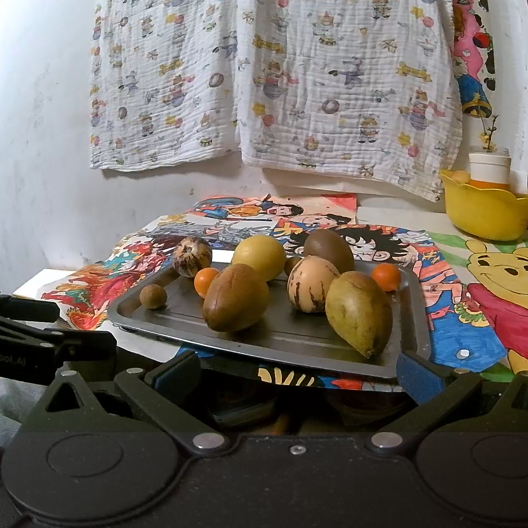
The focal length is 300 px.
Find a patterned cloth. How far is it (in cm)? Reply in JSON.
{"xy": [275, 89], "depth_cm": 53.3}
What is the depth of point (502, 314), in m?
0.275
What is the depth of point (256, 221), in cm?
56.5
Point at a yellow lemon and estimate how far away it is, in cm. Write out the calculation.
Location: (259, 257)
Endpoints: (239, 244), (284, 267)
Size in the image = √((284 - 239)² + (267 - 244)²) = 51 px
True size ≈ 5.9 cm
Depth = focal length × true size / size in the image = 300 × 5.9 / 51 = 34.7 cm
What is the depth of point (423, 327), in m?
0.236
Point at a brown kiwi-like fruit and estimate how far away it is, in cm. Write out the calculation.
Location: (328, 249)
Endpoints: (307, 237), (354, 259)
Size in the image = √((354 - 307)² + (259 - 237)²) = 52 px
True size ≈ 5.8 cm
Depth = focal length × true size / size in the image = 300 × 5.8 / 52 = 33.5 cm
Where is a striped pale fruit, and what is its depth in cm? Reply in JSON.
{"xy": [312, 283], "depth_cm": 27.0}
